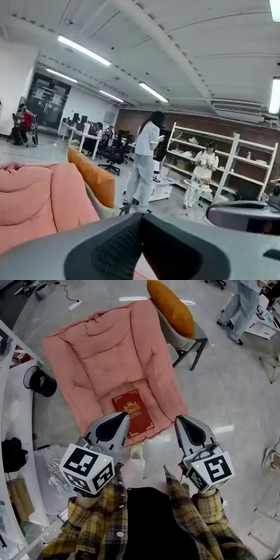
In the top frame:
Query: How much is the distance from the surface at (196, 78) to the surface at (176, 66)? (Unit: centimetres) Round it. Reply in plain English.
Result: A string stretched from the surface at (196, 78) to the surface at (176, 66) would measure 53 centimetres.
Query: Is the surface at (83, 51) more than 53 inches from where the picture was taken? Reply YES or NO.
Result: YES
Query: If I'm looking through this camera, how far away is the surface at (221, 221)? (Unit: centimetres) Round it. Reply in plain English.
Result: The surface at (221, 221) has a depth from the camera of 15 centimetres.
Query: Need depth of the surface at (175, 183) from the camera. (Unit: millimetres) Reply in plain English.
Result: The estimated depth of the surface at (175, 183) from the camera is 3689 millimetres.
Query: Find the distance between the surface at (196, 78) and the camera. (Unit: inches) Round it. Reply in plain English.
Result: The surface at (196, 78) has a depth from the camera of 111 inches.
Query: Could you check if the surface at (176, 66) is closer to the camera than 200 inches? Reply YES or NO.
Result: YES
